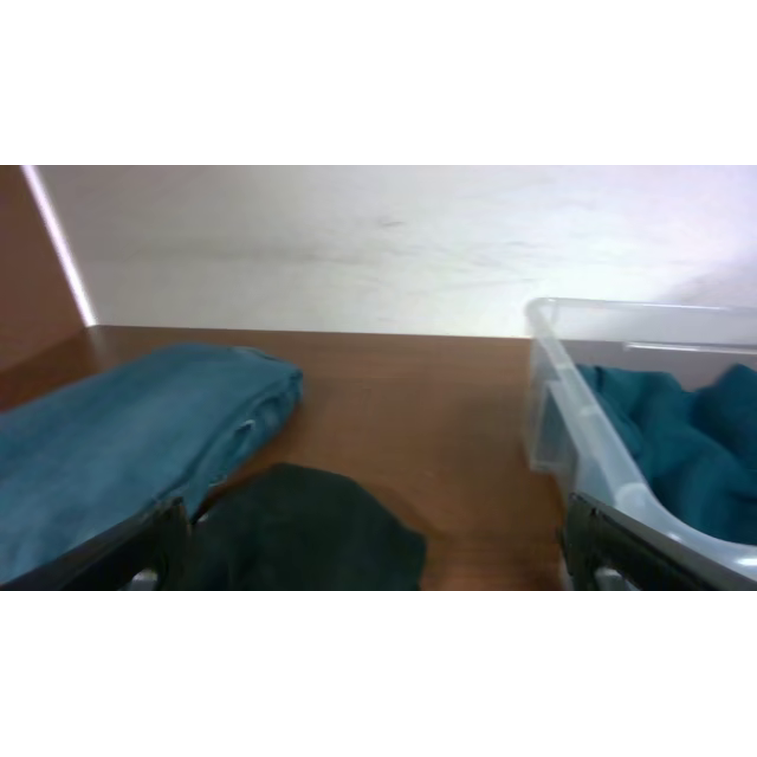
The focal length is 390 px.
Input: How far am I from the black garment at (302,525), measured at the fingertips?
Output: 0.173 metres
